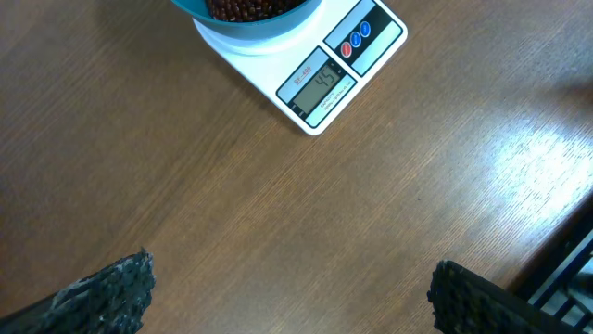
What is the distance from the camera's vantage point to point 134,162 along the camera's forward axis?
0.33 metres

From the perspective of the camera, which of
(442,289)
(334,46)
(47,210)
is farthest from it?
(47,210)

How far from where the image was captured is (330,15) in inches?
12.17

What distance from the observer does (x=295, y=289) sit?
1.039 ft

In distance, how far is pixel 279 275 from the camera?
31.8 centimetres

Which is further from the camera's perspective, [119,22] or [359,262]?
[119,22]

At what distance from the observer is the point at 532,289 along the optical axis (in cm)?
29.9

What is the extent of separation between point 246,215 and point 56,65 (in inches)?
11.07

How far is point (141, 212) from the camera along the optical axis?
32.8 cm

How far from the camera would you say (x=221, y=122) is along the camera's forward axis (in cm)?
33.0

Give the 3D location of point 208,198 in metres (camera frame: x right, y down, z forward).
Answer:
(-0.097, 0.033, 0.326)

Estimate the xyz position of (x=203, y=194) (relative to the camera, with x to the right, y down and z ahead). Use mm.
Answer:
(-102, 29, 326)

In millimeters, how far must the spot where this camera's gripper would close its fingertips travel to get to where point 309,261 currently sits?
232

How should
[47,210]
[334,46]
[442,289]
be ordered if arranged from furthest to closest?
[47,210]
[334,46]
[442,289]

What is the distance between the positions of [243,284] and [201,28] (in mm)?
272

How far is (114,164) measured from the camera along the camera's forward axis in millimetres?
333

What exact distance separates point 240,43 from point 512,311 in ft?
0.96

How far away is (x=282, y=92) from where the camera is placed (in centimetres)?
30.9

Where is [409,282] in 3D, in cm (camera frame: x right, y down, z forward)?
(11.6, 11.9, 31.2)

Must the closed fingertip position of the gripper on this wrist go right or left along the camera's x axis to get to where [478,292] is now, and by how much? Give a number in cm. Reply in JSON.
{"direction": "right", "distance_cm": 4.7}

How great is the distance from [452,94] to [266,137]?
206 millimetres

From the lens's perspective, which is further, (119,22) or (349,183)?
(119,22)

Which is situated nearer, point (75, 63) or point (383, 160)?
point (383, 160)

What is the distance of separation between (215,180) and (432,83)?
0.26 m

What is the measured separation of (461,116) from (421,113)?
43mm

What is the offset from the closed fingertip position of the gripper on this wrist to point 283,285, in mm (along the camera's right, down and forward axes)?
(-13, 90, 222)

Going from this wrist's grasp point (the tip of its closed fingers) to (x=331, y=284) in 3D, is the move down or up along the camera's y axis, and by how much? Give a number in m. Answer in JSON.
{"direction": "down", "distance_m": 0.088}
